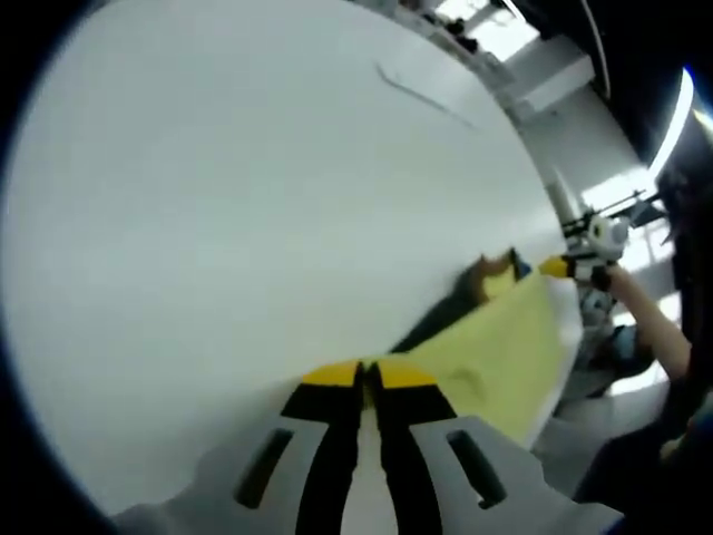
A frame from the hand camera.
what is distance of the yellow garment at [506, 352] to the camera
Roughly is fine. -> Roughly 19 cm
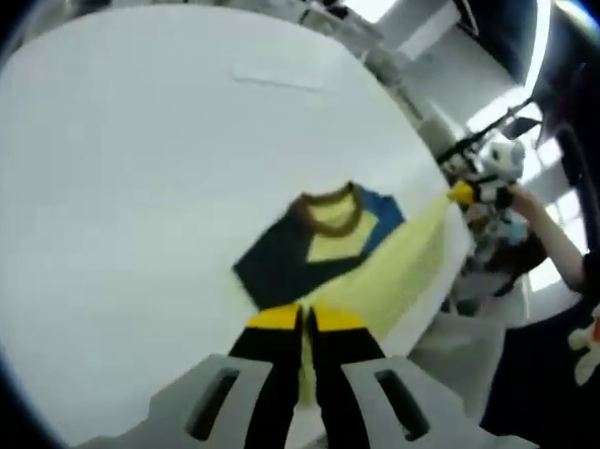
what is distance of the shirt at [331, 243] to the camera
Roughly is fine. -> Roughly 29 cm
